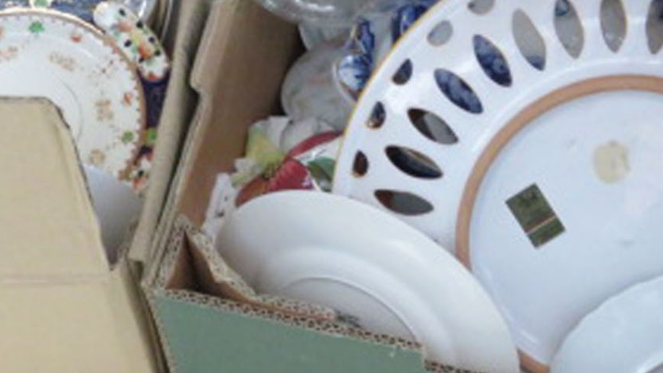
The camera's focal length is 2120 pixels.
Operator: How long does the white bowl at 369,276 measure from end to end in inches?
Robot: 5.5
Operator: Could you work out the distance between the pierced rim white plate at 622,131 and the white bowl at 369,276 in inches?
Robot: 5.7
Operator: Compute the depth of the pierced rim white plate at 622,131 in camera coordinates. I need it in inches.
Robot: 40.1
